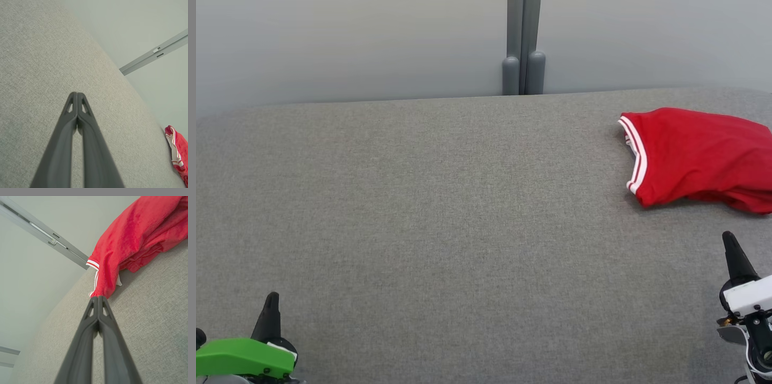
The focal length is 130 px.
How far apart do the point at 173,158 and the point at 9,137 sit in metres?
0.51

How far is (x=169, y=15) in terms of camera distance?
23.87 inches

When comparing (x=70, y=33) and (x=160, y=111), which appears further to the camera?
(x=160, y=111)

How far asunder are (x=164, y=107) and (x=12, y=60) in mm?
1001

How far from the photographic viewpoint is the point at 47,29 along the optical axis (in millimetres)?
232

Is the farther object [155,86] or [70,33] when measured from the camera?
[155,86]

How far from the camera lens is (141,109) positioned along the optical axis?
0.44 metres

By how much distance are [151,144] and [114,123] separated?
0.18 metres

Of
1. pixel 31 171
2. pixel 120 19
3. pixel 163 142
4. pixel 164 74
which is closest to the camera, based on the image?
pixel 31 171

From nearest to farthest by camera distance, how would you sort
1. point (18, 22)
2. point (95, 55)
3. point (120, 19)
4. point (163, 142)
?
1. point (18, 22)
2. point (95, 55)
3. point (163, 142)
4. point (120, 19)

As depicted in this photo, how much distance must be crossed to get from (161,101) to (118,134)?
30.25 inches

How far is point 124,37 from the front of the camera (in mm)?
691

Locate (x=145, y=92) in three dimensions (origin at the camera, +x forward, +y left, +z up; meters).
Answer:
(0.920, -0.339, 0.012)

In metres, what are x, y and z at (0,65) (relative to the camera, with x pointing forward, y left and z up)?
(0.139, 0.114, 0.036)

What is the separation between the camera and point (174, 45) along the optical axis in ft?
2.29

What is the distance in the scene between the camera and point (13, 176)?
0.12 m

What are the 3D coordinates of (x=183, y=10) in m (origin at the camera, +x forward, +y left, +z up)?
(0.587, -0.386, 0.362)

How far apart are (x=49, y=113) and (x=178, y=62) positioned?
81.5 centimetres

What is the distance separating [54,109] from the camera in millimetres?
179

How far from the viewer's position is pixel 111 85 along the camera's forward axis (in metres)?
0.35

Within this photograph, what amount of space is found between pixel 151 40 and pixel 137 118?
1.620ft

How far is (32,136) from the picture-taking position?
5.65 inches

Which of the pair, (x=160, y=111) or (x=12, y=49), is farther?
(x=160, y=111)
